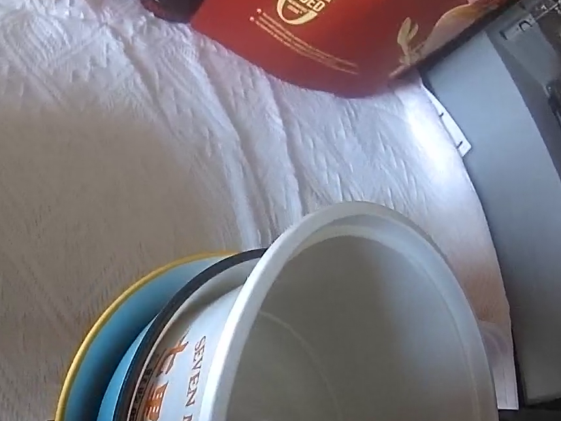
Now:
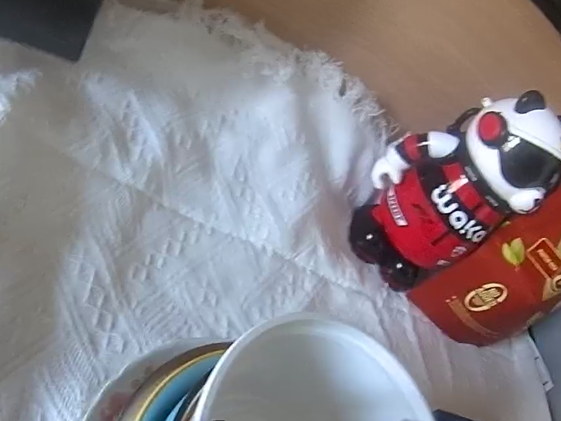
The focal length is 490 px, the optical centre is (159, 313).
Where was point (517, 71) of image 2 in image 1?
out of view
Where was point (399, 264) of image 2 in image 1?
out of view
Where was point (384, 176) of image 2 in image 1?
out of view
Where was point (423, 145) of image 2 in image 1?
out of view
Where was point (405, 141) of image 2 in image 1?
out of view
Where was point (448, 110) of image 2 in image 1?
out of view
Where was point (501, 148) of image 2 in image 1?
out of view
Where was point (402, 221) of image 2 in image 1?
out of view
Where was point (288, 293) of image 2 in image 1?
out of view
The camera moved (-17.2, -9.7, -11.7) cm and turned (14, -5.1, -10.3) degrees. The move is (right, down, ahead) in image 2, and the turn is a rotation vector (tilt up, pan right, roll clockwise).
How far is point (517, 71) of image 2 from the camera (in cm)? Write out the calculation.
In image 1: out of view, so can't triangulate
Depth by eye ≈ 32.6 cm
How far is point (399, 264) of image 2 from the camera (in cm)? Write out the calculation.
In image 1: out of view, so can't triangulate
Depth by eye ≈ 43.8 cm
